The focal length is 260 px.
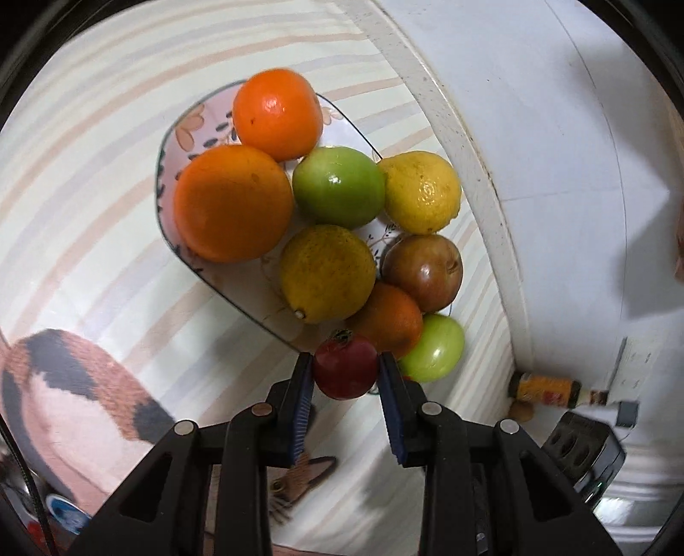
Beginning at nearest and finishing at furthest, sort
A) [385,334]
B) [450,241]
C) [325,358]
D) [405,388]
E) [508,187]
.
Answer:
[405,388] < [325,358] < [385,334] < [450,241] < [508,187]

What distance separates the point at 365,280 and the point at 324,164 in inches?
2.75

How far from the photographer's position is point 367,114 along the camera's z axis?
217 millimetres

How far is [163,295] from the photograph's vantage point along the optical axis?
12.6cm

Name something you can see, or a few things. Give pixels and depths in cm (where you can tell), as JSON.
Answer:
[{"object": "brownish apple", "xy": [422, 274], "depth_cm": 18.4}, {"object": "plate", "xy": [171, 141]}, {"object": "stem", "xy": [344, 335], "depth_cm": 11.5}, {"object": "cat-pattern mat", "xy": [77, 394]}, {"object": "small yellow-labelled bottle", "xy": [543, 389], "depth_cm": 40.6}]

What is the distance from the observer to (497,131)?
9.38 inches

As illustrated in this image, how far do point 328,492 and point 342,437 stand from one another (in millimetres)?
64

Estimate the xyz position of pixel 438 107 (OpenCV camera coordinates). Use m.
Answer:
(0.118, -0.226, 0.254)

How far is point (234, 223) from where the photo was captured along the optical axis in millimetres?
103

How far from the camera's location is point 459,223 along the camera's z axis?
12.31 inches

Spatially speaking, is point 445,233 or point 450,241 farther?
point 445,233

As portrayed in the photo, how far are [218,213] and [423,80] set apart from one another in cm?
30.2

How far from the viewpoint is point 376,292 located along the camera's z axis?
0.172m

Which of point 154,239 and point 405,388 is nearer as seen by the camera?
point 405,388

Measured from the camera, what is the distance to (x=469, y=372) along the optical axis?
33.9cm

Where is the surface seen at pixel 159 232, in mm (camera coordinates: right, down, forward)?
(-107, -33, 123)

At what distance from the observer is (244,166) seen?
99 mm

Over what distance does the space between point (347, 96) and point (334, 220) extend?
15.5 centimetres
